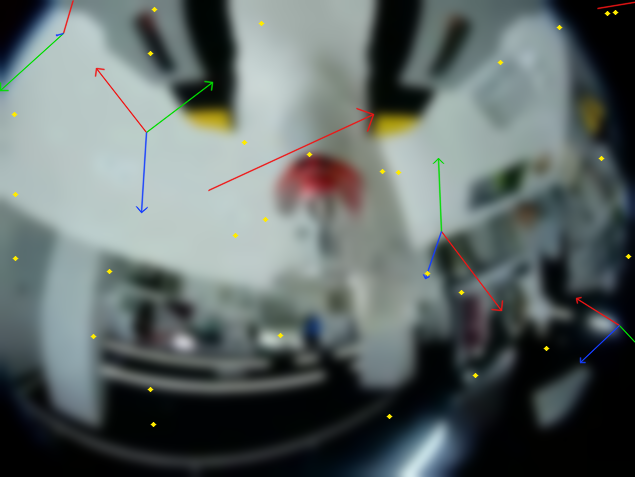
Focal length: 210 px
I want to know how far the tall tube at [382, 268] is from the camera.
100 millimeters
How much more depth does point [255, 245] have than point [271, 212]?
122 millimeters
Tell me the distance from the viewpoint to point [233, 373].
3486 millimeters
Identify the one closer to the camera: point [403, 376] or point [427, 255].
point [427, 255]
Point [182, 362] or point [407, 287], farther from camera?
point [182, 362]
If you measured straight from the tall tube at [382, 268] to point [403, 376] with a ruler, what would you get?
4534 millimeters
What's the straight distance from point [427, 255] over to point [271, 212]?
1795 millimeters
